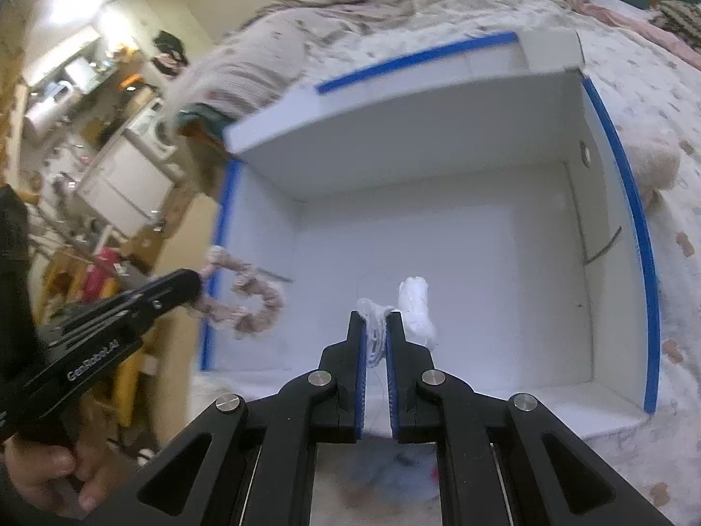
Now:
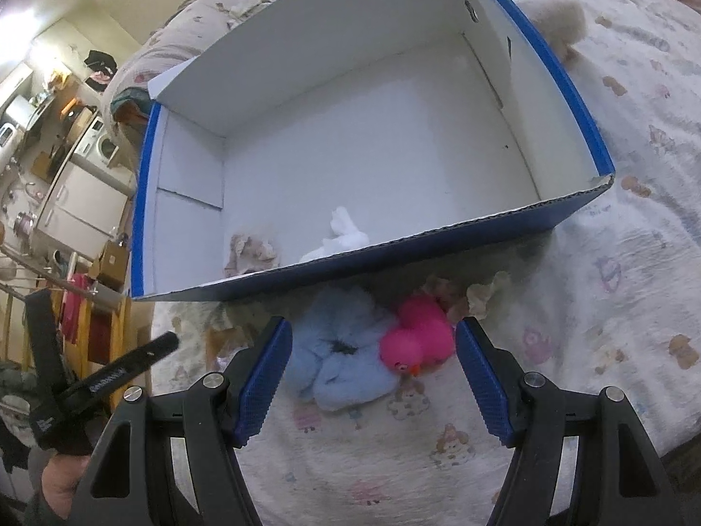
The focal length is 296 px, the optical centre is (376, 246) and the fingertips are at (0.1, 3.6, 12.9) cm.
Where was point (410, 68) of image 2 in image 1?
[507, 191]
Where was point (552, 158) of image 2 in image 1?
[616, 351]
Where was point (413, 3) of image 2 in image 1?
[529, 127]
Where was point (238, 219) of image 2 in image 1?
[306, 298]
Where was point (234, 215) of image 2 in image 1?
[301, 290]
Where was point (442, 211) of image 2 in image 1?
[506, 360]
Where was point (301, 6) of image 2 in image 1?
[416, 107]
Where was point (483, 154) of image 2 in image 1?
[556, 310]
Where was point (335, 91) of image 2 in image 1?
[426, 193]
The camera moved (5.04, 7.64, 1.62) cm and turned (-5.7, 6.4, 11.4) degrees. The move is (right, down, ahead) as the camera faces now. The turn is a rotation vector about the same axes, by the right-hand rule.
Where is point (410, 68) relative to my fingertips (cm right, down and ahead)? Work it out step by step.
Match in image 1: (507, 191)
Lens distortion: too large to triangulate
Estimated depth ≈ 25.6 cm
Right of the camera ≈ 3.4 cm
Down from the camera ≈ -17.8 cm
Offset = (right, down, depth) - fingertips = (3.4, -17.8, 25.6) - (0.1, 3.6, 12.9) = (3.3, -21.4, 12.7) cm
Between the fingers? no
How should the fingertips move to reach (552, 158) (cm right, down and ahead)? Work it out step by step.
Match in image 1: (616, 351)
Lens distortion: too large to triangulate
Estimated depth ≈ 14.7 cm
Right of the camera ≈ 10.5 cm
Down from the camera ≈ -5.2 cm
Offset = (right, down, depth) - fingertips = (10.5, -5.2, 14.7) - (0.1, 3.6, 12.9) = (10.4, -8.8, 1.8) cm
Between the fingers? no
